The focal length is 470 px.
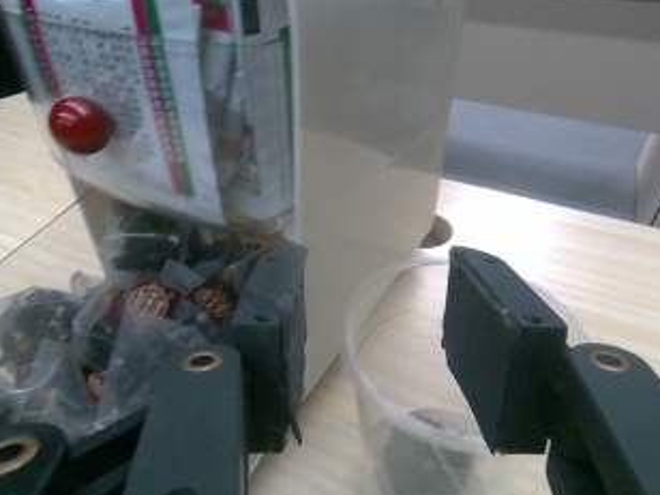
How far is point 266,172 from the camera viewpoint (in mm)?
147

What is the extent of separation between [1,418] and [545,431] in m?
0.18

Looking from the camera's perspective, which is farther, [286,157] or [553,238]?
[553,238]

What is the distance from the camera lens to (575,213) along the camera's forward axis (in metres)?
0.36

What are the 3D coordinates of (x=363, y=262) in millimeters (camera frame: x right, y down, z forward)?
(15, 7, 211)

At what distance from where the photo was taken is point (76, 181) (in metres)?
0.21

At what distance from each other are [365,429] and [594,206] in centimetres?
158.0

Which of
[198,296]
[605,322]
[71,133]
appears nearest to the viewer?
[71,133]

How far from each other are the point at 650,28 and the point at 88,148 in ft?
4.57

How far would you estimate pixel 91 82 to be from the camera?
0.14 m

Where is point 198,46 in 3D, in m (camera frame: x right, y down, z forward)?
(-0.034, -0.052, 0.120)

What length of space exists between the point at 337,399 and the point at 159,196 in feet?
0.42

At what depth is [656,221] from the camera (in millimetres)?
1314

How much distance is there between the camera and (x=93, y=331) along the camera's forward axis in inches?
7.02

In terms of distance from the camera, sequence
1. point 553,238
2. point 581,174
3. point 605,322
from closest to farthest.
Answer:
point 605,322 → point 553,238 → point 581,174

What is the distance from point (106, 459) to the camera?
0.200 feet

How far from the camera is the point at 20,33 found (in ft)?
0.49

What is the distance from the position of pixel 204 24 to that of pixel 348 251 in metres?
0.10

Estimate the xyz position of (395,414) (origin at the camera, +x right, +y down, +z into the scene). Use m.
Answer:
(0.014, 0.036, 0.099)

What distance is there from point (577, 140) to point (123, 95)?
207.7 cm

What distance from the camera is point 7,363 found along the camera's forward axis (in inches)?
7.35

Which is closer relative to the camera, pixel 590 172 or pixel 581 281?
pixel 581 281

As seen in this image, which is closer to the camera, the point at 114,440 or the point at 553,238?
the point at 114,440
